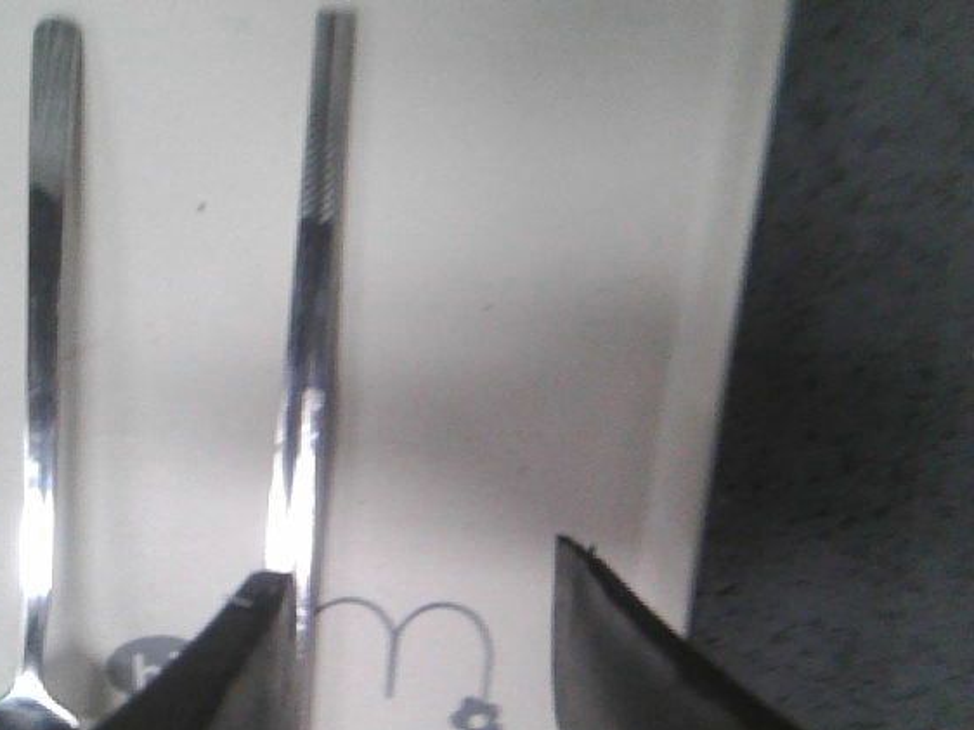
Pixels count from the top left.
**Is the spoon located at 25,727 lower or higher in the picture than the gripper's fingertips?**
lower

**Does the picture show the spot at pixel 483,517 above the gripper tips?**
yes

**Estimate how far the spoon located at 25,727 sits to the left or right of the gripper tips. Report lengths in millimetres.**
left by 88

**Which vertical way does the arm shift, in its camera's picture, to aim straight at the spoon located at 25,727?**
down

